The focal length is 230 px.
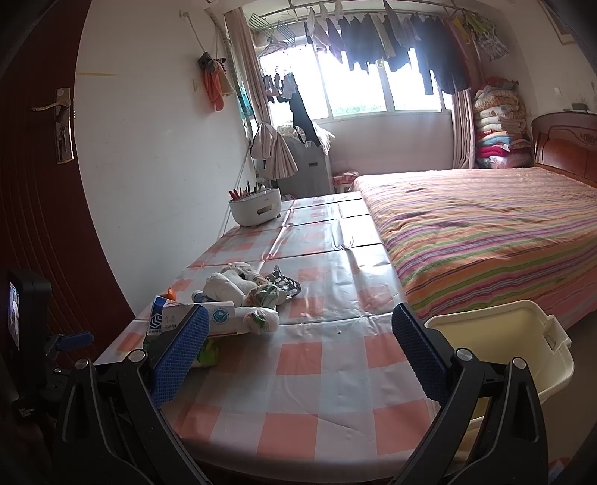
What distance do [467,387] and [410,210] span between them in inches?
29.19

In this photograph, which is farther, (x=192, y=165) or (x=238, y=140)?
(x=238, y=140)

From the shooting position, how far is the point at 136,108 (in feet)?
2.015

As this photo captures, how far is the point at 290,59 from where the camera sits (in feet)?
6.939

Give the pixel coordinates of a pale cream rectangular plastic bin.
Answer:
(497, 332)

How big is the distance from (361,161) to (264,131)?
1.364 metres

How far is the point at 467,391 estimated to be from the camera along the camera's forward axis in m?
0.045

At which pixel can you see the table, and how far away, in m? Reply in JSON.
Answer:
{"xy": [317, 392], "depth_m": 0.217}

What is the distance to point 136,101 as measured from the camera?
1.979ft

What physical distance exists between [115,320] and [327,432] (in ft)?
1.702

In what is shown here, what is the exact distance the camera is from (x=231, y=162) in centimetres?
142.3

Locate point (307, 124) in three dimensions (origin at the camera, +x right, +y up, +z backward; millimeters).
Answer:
(67, 1077, -1863)

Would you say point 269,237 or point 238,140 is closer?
point 269,237

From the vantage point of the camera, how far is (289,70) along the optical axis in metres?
1.678

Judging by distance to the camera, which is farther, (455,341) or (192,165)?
(192,165)

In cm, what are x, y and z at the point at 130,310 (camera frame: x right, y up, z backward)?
(-42.4, -16.6, -44.2)

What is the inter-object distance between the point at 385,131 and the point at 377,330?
2.757m

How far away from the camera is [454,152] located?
7.396 ft

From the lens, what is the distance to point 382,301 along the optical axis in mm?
339

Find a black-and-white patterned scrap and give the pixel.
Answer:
(286, 285)
